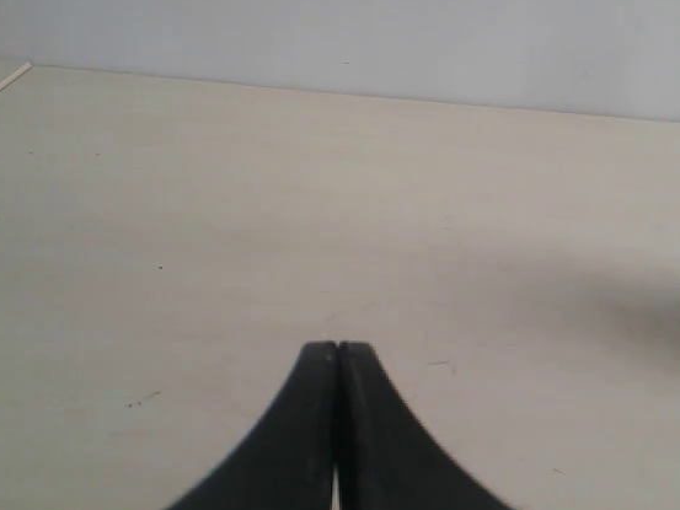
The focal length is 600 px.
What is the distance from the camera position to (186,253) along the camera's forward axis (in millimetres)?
441

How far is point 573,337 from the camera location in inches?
15.44

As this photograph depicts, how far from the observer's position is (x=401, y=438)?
83mm

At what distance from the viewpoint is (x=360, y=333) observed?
1.262ft

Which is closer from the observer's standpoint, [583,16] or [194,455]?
[194,455]

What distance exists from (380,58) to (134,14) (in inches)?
10.87

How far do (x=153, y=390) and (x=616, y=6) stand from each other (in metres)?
0.57

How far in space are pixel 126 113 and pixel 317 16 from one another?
227mm

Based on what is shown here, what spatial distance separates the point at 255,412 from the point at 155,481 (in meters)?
0.06

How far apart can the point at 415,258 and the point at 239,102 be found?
31.7 centimetres

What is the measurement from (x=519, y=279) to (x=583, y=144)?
9.95 inches

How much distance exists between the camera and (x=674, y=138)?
63.8 centimetres

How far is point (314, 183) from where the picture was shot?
0.53 m

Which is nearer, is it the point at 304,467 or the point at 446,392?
the point at 304,467

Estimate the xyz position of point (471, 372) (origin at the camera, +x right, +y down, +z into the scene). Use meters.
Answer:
(0.078, 0.070, 0.364)

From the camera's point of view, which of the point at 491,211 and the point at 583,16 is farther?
the point at 583,16

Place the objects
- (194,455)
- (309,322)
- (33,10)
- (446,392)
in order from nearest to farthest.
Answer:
1. (194,455)
2. (446,392)
3. (309,322)
4. (33,10)

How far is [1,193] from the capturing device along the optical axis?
19.39 inches

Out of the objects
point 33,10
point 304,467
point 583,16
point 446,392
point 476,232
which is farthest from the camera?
point 33,10

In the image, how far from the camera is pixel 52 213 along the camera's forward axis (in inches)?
18.65

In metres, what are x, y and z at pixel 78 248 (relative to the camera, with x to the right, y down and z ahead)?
(-0.189, -0.005, 0.439)

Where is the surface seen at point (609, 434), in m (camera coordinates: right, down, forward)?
(0.145, 0.096, 0.336)

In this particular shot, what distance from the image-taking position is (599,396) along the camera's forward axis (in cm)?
35.6
